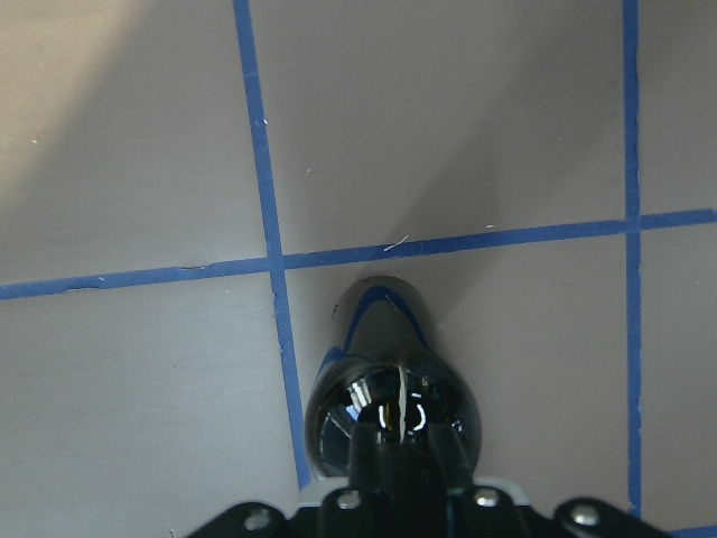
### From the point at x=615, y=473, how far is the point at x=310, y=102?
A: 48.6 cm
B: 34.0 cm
B

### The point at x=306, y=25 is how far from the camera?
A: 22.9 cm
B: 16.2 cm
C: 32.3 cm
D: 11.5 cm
C

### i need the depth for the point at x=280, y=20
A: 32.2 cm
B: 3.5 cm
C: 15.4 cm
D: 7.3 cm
A

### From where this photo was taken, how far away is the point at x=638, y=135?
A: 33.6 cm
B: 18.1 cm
A

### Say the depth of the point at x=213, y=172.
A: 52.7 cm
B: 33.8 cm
B

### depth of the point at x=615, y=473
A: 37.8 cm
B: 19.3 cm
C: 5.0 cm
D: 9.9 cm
A

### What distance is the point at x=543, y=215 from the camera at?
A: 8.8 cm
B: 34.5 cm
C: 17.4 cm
B

